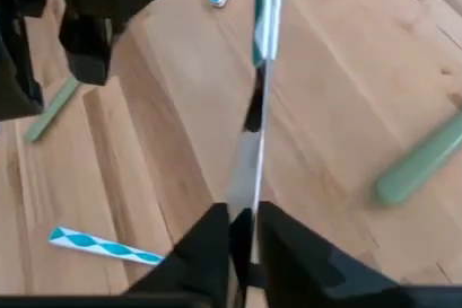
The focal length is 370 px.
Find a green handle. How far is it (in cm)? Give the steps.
Position in the image: (410, 172)
Endpoints: (428, 138), (447, 158)
Apparent size = √((447 − 428)² + (158 − 138)²) = 28 px
Real size ≈ 1.7 cm
Distance from the camera = focal length × real size / apparent size = 370 × 1.7 / 28 = 22.5 cm
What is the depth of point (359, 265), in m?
0.067
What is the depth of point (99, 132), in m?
0.353
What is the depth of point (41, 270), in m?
0.320
